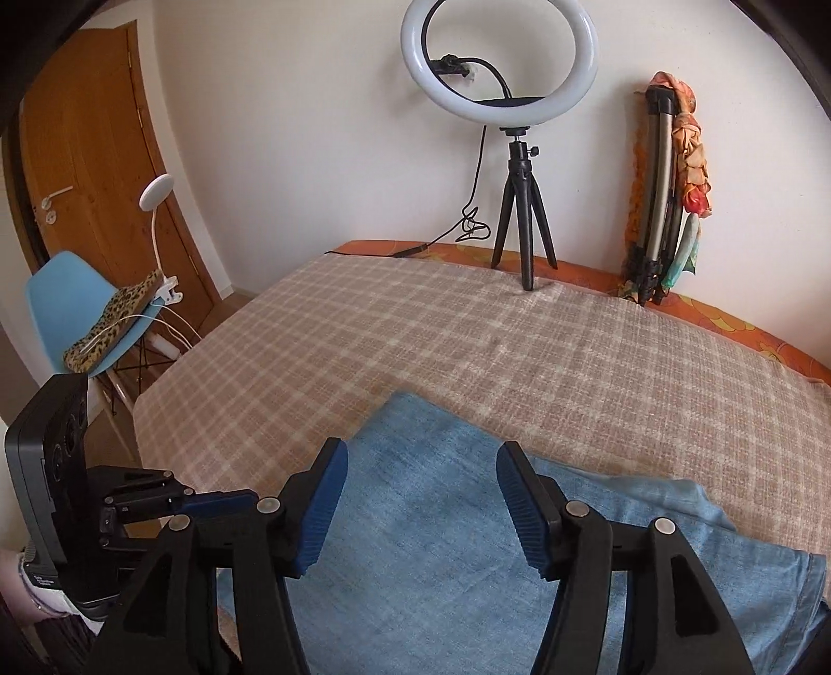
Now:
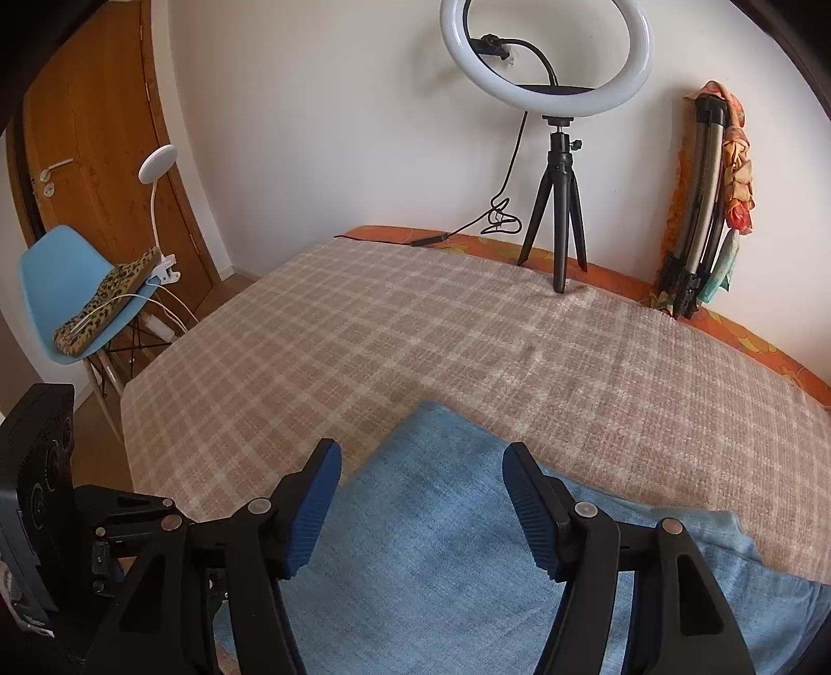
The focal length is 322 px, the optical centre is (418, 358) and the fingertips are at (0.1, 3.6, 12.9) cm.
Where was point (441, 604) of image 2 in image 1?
[409, 561]
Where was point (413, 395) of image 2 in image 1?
[391, 387]
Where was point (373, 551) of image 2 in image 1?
[350, 514]
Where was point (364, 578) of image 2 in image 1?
[344, 538]
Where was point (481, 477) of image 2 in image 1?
[443, 451]
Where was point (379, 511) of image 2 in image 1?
[356, 480]
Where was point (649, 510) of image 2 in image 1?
[608, 479]
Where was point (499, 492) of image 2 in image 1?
[459, 463]
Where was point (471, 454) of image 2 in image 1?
[434, 431]
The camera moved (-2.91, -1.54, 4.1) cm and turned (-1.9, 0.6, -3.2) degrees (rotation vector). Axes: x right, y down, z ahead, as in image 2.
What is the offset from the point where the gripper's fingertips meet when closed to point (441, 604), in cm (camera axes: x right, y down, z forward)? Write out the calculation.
Match in image 1: (409, 561)
Lens distortion: too large to triangulate
Depth by eye ≈ 14.7 cm
Right of the camera ≈ 1.4 cm
Down from the camera ≈ 14.4 cm
Offset = (right, down, depth) - fingertips = (1.4, 14.4, 14.7) - (0.1, 3.6, 12.9) = (1.3, 10.8, 1.8) cm
Between the fingers? no
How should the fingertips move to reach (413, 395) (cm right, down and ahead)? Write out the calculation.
Match in image 1: (391, 387)
Lens distortion: small
With the camera's turn undone = (391, 387) rotated by (1.9, -0.6, 3.2) degrees = (386, 375)
Shift in x = 386 - 413 = -27 px
Pixels from centre = 386 - 418 = -32 px
Depth = (focal length * move right - pixels from centre * move ahead) / shift = (322 * (-2.91) - (-32) * 4.1) / (-27) = (-937.02 - (-131.2)) / (-27) = -805.82 / (-27) = 29.8 cm
Right of the camera = (x - centre x) * depth / focal length = (413 - 418) * 29.8 / 322 = -0.5 cm
Down from the camera = (y - centre y) * depth / focal length = (395 - 358) * 29.8 / 322 = 3.4 cm
Offset = (right, down, depth) - fingertips = (-0.5, 3.4, 29.8) - (0.1, 3.6, 12.9) = (-0.6, -0.2, 16.9) cm
Between the fingers? no
